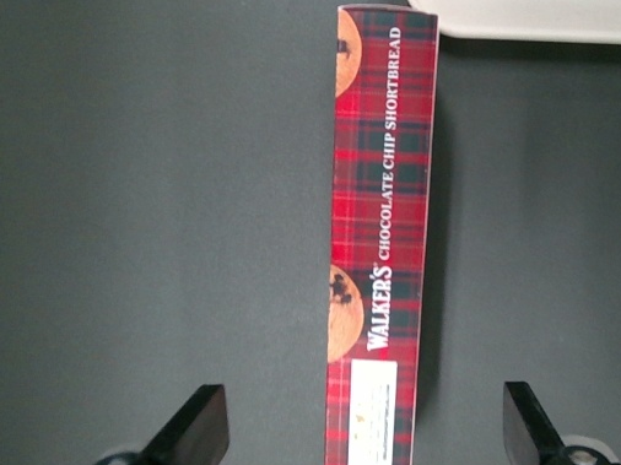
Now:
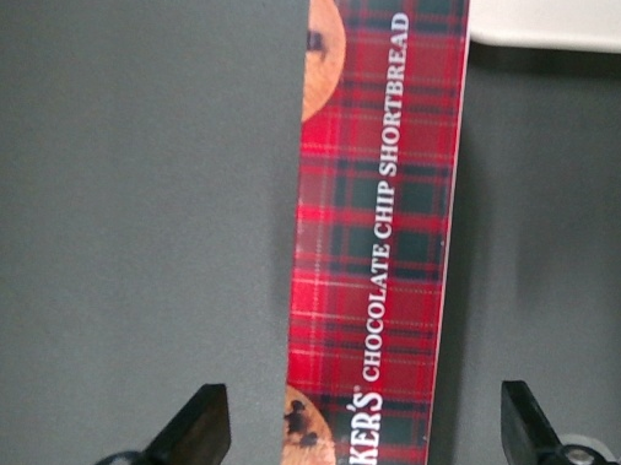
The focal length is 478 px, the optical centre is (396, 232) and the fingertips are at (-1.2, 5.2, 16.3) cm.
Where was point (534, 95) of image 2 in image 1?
[491, 72]
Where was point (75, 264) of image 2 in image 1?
[151, 212]
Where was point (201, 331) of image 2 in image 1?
[250, 259]
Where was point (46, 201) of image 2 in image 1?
[126, 166]
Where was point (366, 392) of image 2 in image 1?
[381, 266]
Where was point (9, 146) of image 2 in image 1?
[96, 125]
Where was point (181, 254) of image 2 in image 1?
[233, 200]
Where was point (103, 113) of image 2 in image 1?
[168, 97]
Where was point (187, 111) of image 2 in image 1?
[233, 92]
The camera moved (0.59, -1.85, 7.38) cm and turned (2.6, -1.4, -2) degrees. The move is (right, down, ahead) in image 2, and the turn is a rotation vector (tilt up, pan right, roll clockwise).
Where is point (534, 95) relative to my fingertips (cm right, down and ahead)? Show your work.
Same point in image 1: (491, 72)
Lens distortion: small
With the camera's turn undone = (491, 72) rotated by (-2.6, 1.4, 2) degrees = (507, 99)
Parallax in x = 507 - 534 = -27 px
Pixels from centre = 507 - 396 = 111 px
Depth = (focal length × move right - pixels from centre × move ahead) / parallax = (478 × 0.59 - 111 × 7.38) / (-27) = (282.02 - 819.18) / (-27) = -537.16 / (-27) = 19.9 cm
Right of the camera = (x - centre x) × depth / focal length = (534 - 396) × 19.9 / 478 = 5.7 cm
Down from the camera = (y - centre y) × depth / focal length = (95 - 232) × 19.9 / 478 = -5.7 cm
From the fingertips = (right, down, depth) - fingertips = (5.7, -5.7, 19.9) - (-1.2, 5.2, 16.3) = (6.9, -10.9, 3.6) cm
Between the fingers? no
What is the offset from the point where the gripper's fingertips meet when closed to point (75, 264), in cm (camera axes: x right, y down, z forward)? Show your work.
Same point in image 1: (151, 212)
Lens distortion: small
With the camera's turn undone = (151, 212) rotated by (-2.6, 1.4, 2) degrees = (166, 226)
Parallax in x = 166 - 75 = 91 px
Pixels from centre = 166 - 396 = -230 px
Depth = (focal length × move right - pixels from centre × move ahead) / parallax = (478 × 0.59 - (-230) × 7.38) / 91 = (282.02 - (-1697.4)) / 91 = 1979.42 / 91 = 21.8 cm
Right of the camera ≈ -14.8 cm
Down from the camera ≈ 1.5 cm
From the fingertips = (right, down, depth) - fingertips = (-14.8, 1.5, 21.8) - (-1.2, 5.2, 16.3) = (-13.6, -3.7, 5.5) cm
Between the fingers? no
